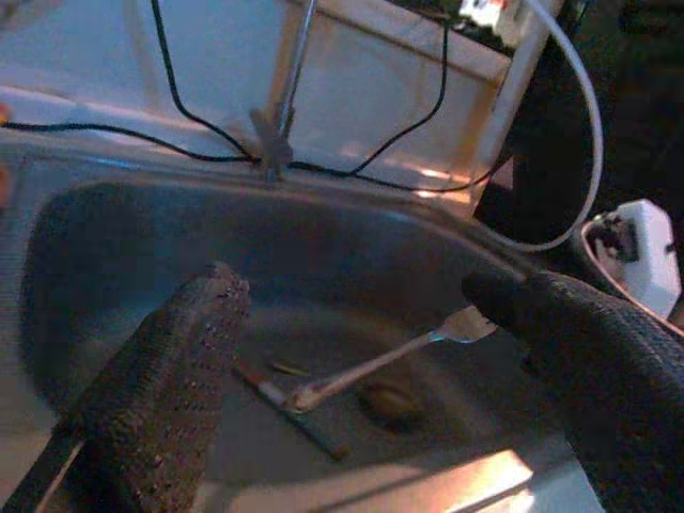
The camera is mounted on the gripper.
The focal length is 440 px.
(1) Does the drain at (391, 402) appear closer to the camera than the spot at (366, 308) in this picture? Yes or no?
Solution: Yes
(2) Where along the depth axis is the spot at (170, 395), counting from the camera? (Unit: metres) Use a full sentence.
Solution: The camera sees the spot at (170, 395) at a depth of 0.07 m.
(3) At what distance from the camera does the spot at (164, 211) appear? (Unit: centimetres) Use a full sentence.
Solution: Measured from the camera, the spot at (164, 211) is 43 cm away.
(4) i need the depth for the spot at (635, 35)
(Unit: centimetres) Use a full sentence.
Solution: The distance from the camera to the spot at (635, 35) is 47 cm.
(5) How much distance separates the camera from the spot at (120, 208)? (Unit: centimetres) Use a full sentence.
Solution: From the viewpoint of this photo, the spot at (120, 208) is 39 cm away.
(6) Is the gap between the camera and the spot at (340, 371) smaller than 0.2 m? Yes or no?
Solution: No
